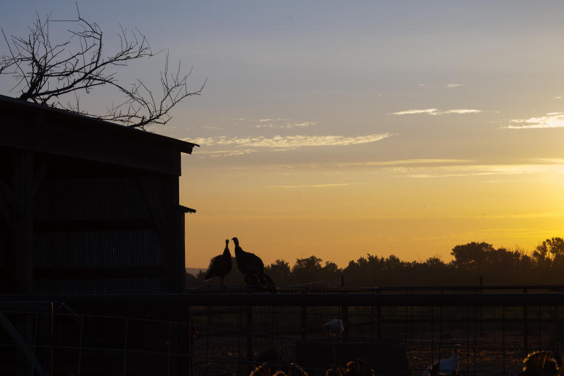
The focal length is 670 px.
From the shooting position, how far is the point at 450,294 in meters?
4.39

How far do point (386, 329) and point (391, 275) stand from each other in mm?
24334

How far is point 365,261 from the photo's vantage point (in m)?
54.1

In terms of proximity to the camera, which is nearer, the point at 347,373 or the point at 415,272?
the point at 347,373

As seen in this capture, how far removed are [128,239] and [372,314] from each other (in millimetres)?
9626

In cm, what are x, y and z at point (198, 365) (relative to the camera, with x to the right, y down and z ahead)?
(-170, 363, 1358)

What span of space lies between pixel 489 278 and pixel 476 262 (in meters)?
9.27

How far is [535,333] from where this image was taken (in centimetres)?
2225

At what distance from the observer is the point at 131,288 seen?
14.3 meters

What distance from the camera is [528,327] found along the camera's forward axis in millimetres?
21828

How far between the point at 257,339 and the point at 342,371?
10.7 m

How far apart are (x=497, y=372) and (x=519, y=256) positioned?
129 ft

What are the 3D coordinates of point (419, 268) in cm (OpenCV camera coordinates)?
(1030, 602, 4997)

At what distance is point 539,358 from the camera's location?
699 cm

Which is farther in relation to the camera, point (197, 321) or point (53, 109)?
point (197, 321)

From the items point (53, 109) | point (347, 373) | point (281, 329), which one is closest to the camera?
point (347, 373)

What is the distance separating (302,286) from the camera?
1600 cm

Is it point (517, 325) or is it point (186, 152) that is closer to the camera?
point (186, 152)

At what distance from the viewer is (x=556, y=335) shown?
2036 cm

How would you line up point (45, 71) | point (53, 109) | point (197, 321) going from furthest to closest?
1. point (45, 71)
2. point (197, 321)
3. point (53, 109)

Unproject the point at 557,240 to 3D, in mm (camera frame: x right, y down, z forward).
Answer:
(22127, 4218, 53375)

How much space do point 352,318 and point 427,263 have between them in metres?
33.6

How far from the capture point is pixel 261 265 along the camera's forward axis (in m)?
16.7
